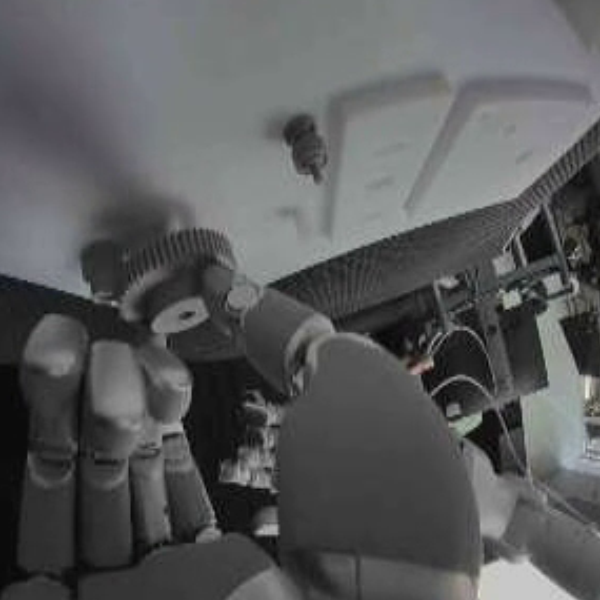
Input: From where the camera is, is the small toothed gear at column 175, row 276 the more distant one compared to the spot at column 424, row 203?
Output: No.
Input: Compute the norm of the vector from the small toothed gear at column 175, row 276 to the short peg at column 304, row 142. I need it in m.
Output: 0.068 meters.
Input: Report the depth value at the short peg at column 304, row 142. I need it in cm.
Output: 10.8 centimeters.
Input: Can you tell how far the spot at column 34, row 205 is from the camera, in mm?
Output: 74 millimeters.
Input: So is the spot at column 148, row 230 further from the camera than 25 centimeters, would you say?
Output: No.
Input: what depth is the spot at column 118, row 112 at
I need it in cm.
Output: 7.0 centimeters.
